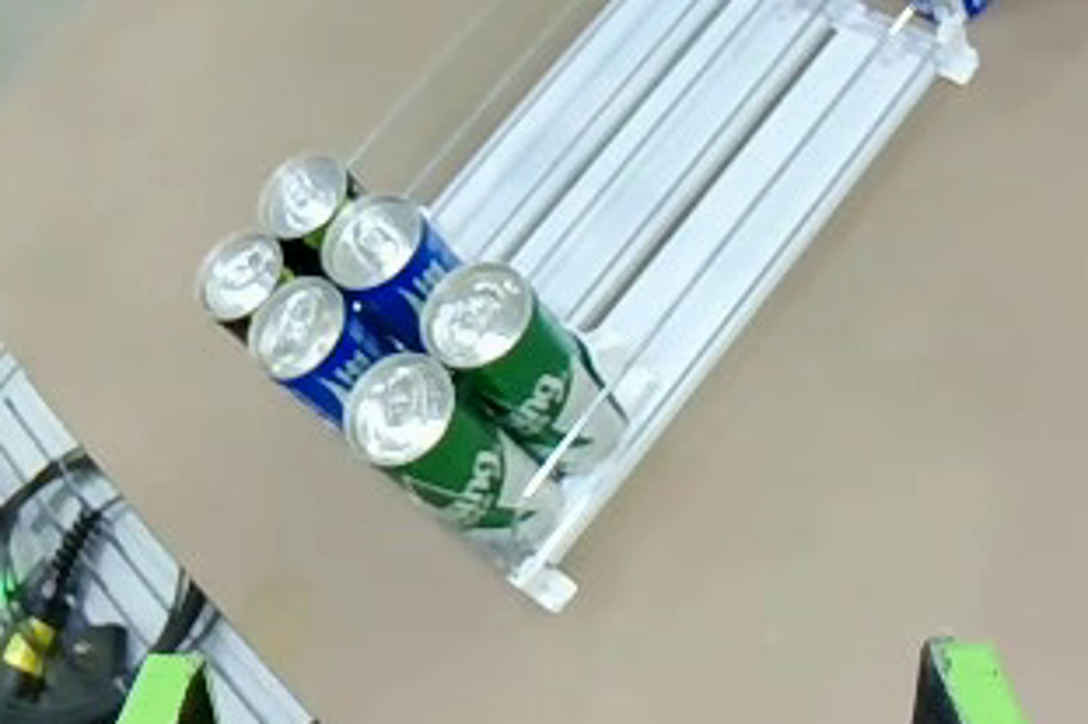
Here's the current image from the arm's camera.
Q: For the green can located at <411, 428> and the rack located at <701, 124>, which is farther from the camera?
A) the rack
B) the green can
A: A
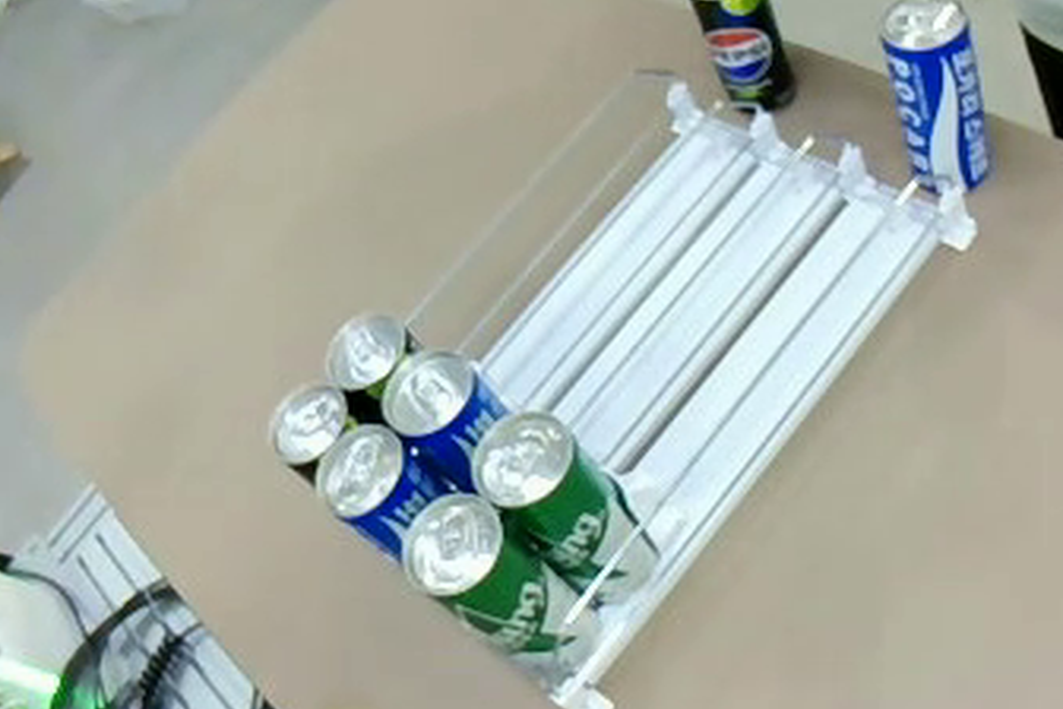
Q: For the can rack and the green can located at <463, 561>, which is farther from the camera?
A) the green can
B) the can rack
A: B
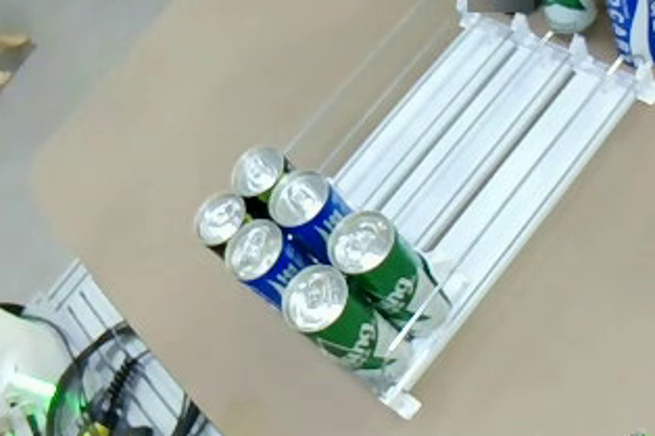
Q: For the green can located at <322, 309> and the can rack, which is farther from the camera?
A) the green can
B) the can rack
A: B
